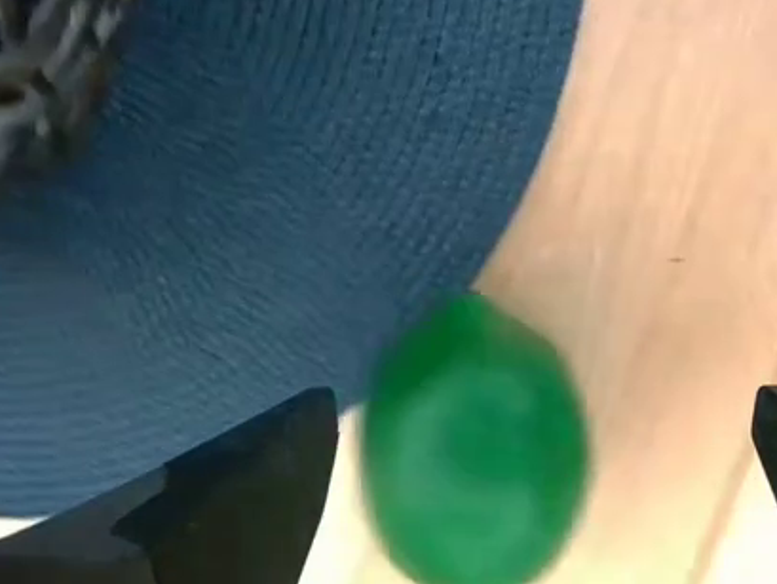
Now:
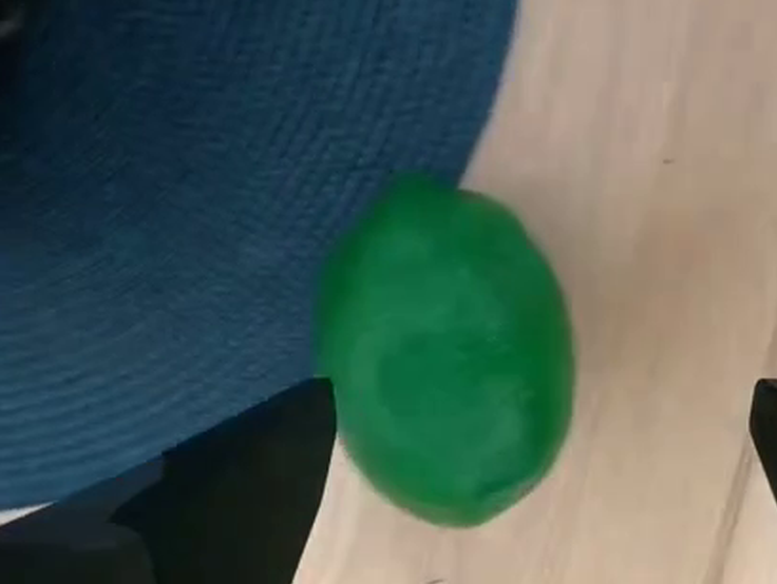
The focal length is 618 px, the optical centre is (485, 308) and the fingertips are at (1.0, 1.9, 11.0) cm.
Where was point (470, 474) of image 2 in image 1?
[477, 561]
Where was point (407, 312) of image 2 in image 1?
[441, 408]
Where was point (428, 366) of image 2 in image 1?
[454, 457]
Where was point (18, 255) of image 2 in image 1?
[60, 285]
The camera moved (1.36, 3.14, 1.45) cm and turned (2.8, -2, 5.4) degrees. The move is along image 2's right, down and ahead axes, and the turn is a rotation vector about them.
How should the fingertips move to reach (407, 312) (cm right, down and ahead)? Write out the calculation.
Same point in image 1: (441, 408)
Lens distortion: small
With the camera's turn undone = (441, 408) rotated by (-2.8, 2, -5.4) degrees = (473, 442)
Parallax in y = 442 - 312 = 130 px
Pixels from centre = 442 - 308 = 134 px
Depth = (focal length · move down - pixels from centre · move ahead) / parallax = (618 · 3.14 - 134 · 1.45) / 130 = (1940.52 - 194.3) / 130 = 1746.22 / 130 = 13.4 cm
Right of the camera = (x - centre x) · depth / focal length = (407 - 485) · 13.4 / 618 = -1.7 cm
Down from the camera = (y - centre y) · depth / focal length = (312 - 308) · 13.4 / 618 = 0.1 cm
Offset = (right, down, depth) - fingertips = (-1.7, 0.1, 13.4) - (1.0, 1.9, 11.0) = (-2.7, -1.8, 2.4) cm
Between the fingers? no
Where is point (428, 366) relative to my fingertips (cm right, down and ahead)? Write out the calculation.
Same point in image 1: (454, 457)
Lens distortion: small
With the camera's turn undone = (454, 457) rotated by (-2.8, 2, -5.4) degrees = (491, 490)
Parallax in y = 490 - 366 = 124 px
Pixels from centre = 490 - 308 = 182 px
Depth = (focal length · move down - pixels from centre · move ahead) / parallax = (618 · 3.14 - 182 · 1.45) / 124 = (1940.52 - 263.9) / 124 = 1676.62 / 124 = 13.5 cm
Right of the camera = (x - centre x) · depth / focal length = (428 - 485) · 13.5 / 618 = -1.2 cm
Down from the camera = (y - centre y) · depth / focal length = (366 - 308) · 13.5 / 618 = 1.3 cm
Offset = (right, down, depth) - fingertips = (-1.2, 1.3, 13.5) - (1.0, 1.9, 11.0) = (-2.2, -0.6, 2.5) cm
Between the fingers? no
